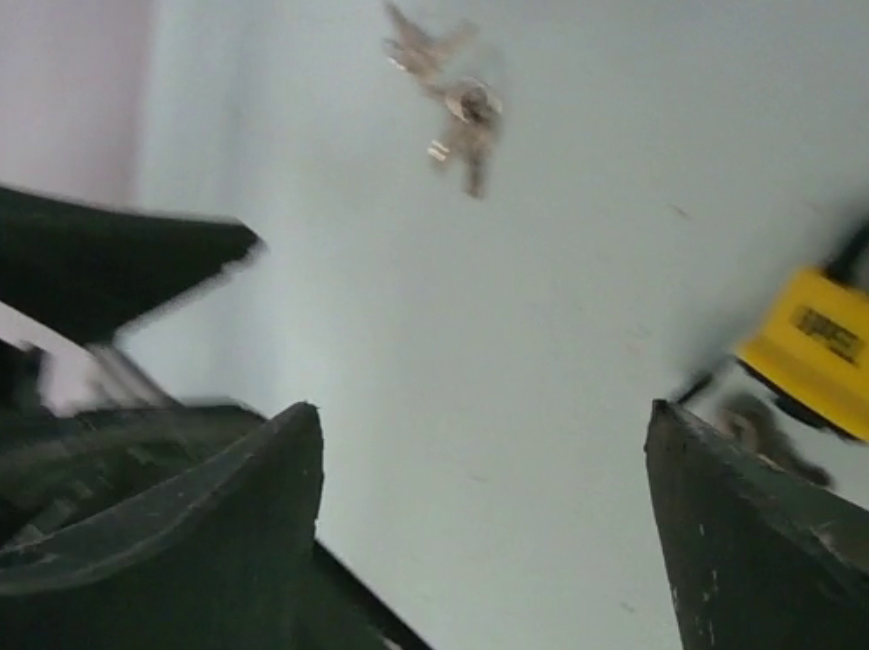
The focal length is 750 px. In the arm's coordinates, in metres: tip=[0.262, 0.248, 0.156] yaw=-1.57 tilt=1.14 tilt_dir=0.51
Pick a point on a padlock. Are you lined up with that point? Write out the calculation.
Padlock: at (843, 346)
Spot straight below the gripper: (761, 397)
Gap right in the picture: about 0.025 m
Gap up in the picture: about 0.015 m
Picture right, in the arm's axes = (cos(yaw), sin(yaw)) = (cos(-1.57), sin(-1.57)) = (0.001, -1.000)
Picture up, in the arm's axes = (-sin(yaw), cos(yaw)) = (1.000, 0.001)
Move = gap right * picture right + gap up * picture up = 0.025 * (0.001, -1.000) + 0.015 * (1.000, 0.001) = (0.015, -0.025) m
Target = tip + move = (0.262, 0.248) + (0.015, -0.025) = (0.277, 0.223) m
Length of the move = sqrt(0.015^2 + (-0.025)^2) = 0.029 m
Lined up (within 0.02 m)? 0.029 >= 0.02, so no
